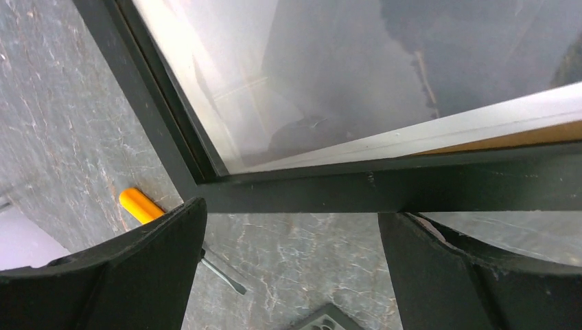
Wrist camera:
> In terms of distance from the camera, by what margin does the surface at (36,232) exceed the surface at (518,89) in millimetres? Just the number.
410
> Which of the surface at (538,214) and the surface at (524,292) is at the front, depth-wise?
surface at (524,292)
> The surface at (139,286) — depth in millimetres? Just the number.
85
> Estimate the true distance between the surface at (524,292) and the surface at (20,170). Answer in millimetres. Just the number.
498
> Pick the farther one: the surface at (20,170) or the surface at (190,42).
surface at (20,170)
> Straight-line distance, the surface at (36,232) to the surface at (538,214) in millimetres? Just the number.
678
